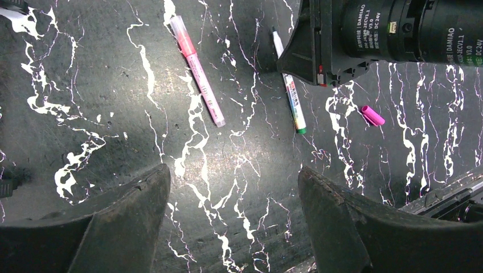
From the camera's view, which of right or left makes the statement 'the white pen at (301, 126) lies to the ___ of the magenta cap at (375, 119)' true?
left

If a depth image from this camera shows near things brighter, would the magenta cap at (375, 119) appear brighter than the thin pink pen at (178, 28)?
no

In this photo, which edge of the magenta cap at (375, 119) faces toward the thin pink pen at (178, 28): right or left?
left

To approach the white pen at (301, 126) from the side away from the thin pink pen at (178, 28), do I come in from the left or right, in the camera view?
right

